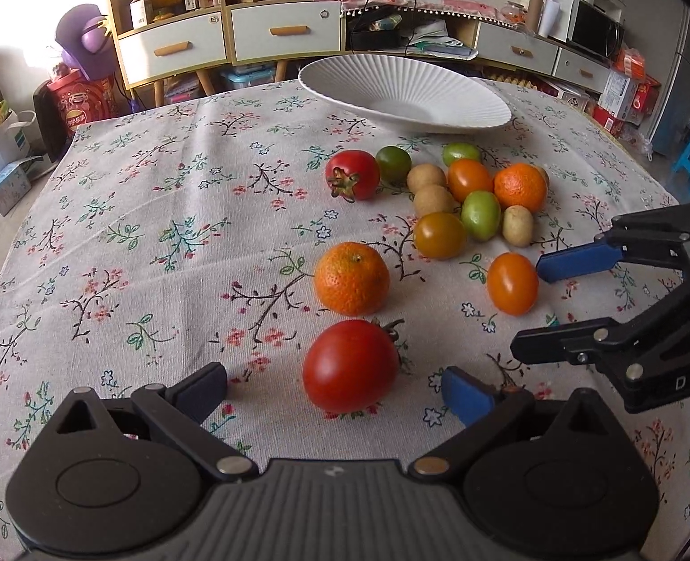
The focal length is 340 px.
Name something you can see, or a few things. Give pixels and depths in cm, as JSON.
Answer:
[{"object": "mandarin", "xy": [352, 278], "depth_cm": 15.1}, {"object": "red tomato", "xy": [350, 365], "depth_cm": 11.8}, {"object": "orange oval tomato", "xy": [513, 284], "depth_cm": 15.9}, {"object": "tablecloth", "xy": [141, 235], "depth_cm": 19.9}, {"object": "empty white ribbed plate", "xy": [452, 89], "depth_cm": 32.5}, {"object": "red bucket", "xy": [82, 104], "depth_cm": 80.8}]

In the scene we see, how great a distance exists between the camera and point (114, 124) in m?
0.322

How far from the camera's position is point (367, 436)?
0.132 metres

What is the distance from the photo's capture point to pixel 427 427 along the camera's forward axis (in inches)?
5.32

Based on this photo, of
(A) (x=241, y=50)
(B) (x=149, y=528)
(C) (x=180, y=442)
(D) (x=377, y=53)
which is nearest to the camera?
(B) (x=149, y=528)

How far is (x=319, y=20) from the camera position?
2.810 ft

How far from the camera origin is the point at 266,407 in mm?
137

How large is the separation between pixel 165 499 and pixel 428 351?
13.7cm

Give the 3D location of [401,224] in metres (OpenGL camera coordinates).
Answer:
(0.037, 0.036, -0.213)

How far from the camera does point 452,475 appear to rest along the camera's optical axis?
0.185 feet

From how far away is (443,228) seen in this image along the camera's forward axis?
0.594 feet

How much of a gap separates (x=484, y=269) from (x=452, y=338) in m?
0.056

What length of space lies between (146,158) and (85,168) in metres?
0.087

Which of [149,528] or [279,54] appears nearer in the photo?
[149,528]

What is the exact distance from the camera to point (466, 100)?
1.021ft

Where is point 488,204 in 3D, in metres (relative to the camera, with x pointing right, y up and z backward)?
(0.091, 0.048, -0.195)

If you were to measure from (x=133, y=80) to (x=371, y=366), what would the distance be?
1.241 meters

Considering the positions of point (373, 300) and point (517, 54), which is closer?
point (373, 300)
